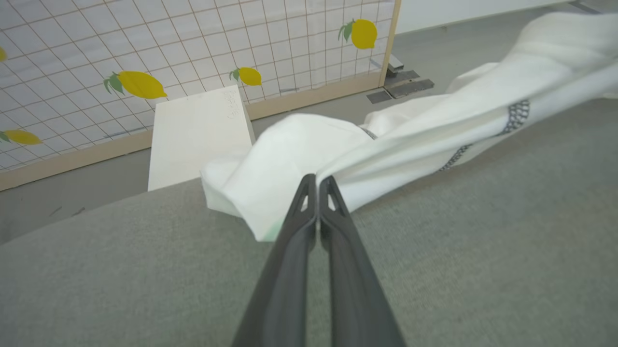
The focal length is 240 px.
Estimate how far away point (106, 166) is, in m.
0.680
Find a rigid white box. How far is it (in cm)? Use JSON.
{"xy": [192, 135], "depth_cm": 54.5}
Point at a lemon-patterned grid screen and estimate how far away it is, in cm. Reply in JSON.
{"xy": [192, 44], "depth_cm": 53.0}
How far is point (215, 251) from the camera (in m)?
0.167
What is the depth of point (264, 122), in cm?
75.2
